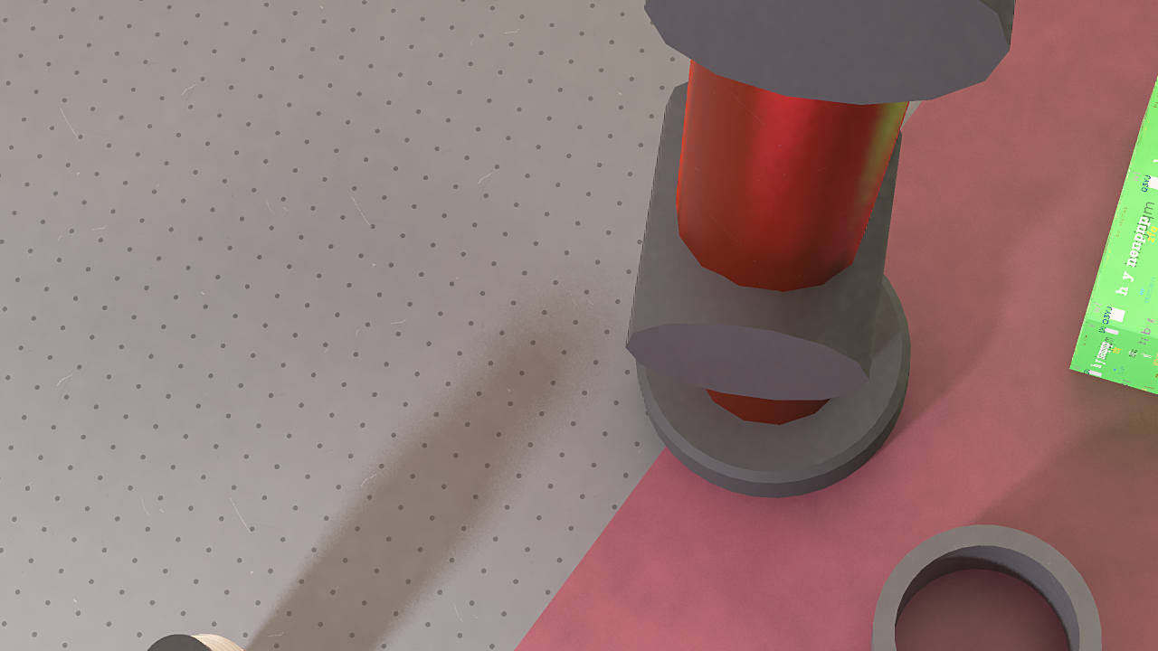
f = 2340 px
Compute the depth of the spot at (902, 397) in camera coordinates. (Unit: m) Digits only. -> 1.025
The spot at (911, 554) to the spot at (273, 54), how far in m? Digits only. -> 0.399
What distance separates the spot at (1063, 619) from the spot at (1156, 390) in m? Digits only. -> 0.114
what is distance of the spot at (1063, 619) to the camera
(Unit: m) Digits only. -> 1.005
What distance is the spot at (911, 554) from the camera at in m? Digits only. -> 0.983
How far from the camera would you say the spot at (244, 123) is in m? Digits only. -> 1.128
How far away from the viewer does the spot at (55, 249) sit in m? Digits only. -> 1.117
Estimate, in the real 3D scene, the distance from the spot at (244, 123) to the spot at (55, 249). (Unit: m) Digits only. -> 0.108
